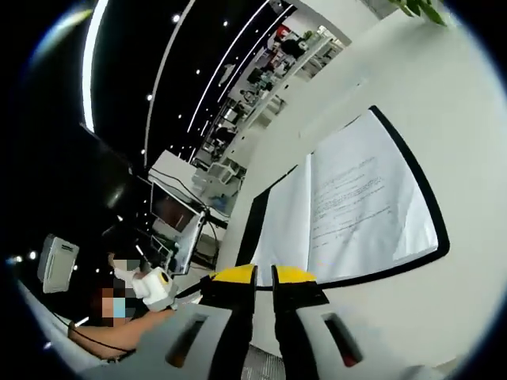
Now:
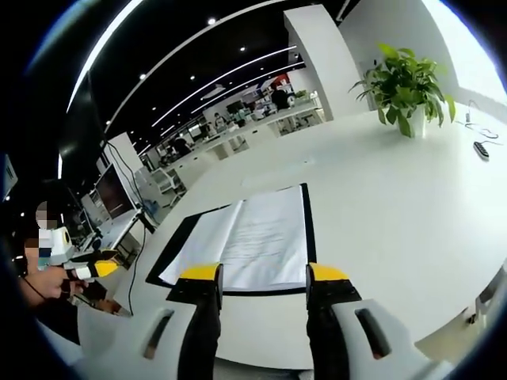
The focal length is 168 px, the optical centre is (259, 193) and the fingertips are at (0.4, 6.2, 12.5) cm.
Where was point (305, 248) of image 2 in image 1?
[419, 191]
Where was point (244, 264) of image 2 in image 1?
[344, 237]
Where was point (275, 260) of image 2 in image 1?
[386, 221]
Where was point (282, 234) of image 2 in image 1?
[380, 180]
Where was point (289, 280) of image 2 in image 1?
[416, 247]
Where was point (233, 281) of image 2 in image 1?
[338, 266]
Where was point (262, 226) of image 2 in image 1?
[348, 176]
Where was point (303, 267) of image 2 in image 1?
[429, 221]
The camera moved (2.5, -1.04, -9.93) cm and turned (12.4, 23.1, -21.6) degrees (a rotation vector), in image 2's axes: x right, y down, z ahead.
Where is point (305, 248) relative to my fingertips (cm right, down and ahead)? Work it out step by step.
In image 1: (419, 191)
Lens distortion: too large to triangulate
Depth by eye: about 27.4 cm
Right of the camera: about 7.9 cm
Down from the camera: about 9.7 cm
Offset = (right, down, depth) - fingertips = (7.9, 9.7, 27.4) - (0.4, 6.2, 12.5) = (7.5, 3.5, 14.9) cm
Between the fingers? no
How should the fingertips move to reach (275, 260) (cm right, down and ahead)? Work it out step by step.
In image 1: (386, 221)
Lens distortion: too large to triangulate
Depth by eye: about 27.6 cm
Right of the camera: about 2.7 cm
Down from the camera: about 11.8 cm
Offset = (right, down, depth) - fingertips = (2.7, 11.8, 27.6) - (0.4, 6.2, 12.5) = (2.3, 5.6, 15.1) cm
Between the fingers? no
